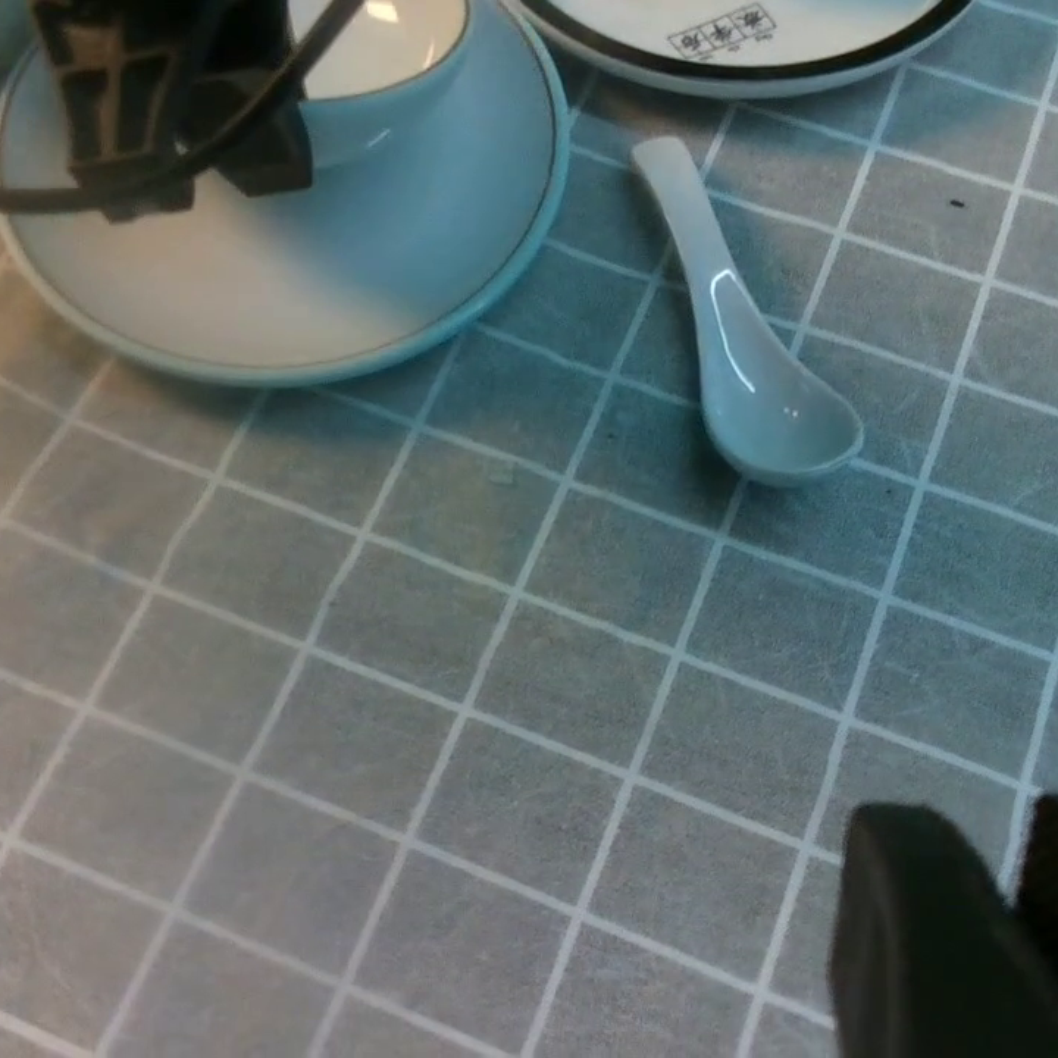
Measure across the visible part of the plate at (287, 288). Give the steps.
Physical size ≈ 16.3 cm
Opposite edges: (96, 337), (567, 121)
Size in pixels = √((567 − 96)² + (337 − 121)²) = 518 px
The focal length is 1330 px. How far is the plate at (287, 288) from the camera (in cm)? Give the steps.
Depth = focal length × physical size ÷ size in pixels = 1330 × 16.3 ÷ 518 = 41.9 cm
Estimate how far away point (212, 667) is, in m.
0.37
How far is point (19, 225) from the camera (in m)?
0.41
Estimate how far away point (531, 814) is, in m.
0.35
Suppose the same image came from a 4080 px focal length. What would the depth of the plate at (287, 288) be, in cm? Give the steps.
Depth = focal length × physical size ÷ size in pixels = 4080 × 16.3 ÷ 518 = 128.4 cm
